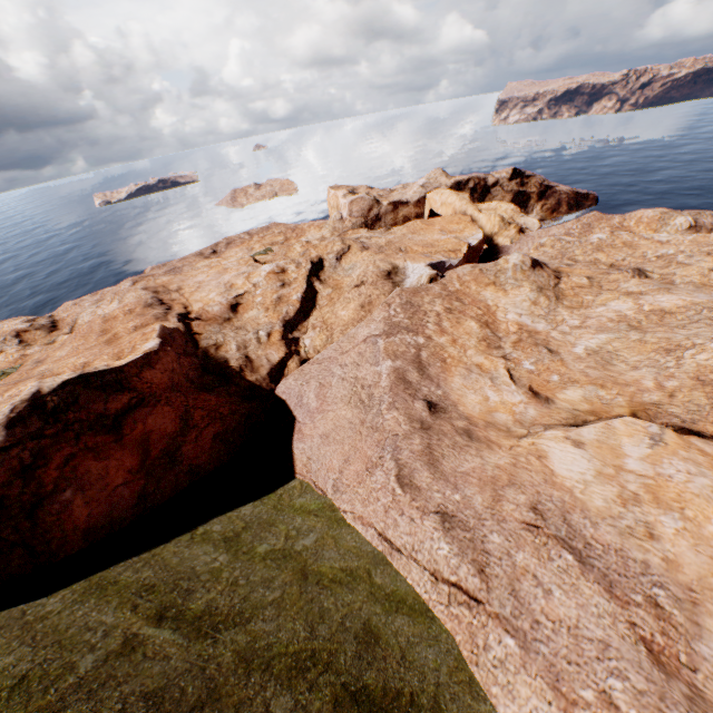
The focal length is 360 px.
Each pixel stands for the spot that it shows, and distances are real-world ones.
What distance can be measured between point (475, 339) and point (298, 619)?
1988 cm

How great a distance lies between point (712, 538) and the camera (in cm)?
1273

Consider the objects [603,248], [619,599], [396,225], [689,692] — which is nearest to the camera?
[689,692]

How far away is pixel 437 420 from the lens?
19688 millimetres

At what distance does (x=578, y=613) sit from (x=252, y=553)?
11.8 metres

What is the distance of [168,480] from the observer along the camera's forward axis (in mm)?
18859

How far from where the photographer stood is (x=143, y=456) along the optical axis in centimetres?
1808

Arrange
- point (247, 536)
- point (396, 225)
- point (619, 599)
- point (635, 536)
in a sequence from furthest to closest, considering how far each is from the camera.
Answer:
point (396, 225) → point (247, 536) → point (635, 536) → point (619, 599)

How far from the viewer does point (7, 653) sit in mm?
9547

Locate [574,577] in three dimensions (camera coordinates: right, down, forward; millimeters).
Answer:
(7393, 7507, 12102)

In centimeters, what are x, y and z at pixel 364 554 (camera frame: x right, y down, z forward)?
(35, 825, 1487)

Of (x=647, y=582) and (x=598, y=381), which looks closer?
(x=647, y=582)

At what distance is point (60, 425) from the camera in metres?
15.5

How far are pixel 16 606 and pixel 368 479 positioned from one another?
1319cm

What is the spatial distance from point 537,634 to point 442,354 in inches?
612

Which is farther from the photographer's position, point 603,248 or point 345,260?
point 345,260

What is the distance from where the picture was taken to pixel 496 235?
172 feet

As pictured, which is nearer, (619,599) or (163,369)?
(619,599)

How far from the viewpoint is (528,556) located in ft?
42.7

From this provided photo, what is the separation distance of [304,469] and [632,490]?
15.7 m

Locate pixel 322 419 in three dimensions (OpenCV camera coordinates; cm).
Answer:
(-222, 412, 2331)

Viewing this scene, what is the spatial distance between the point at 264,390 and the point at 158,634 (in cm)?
1775

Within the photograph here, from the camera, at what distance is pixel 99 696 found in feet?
28.9
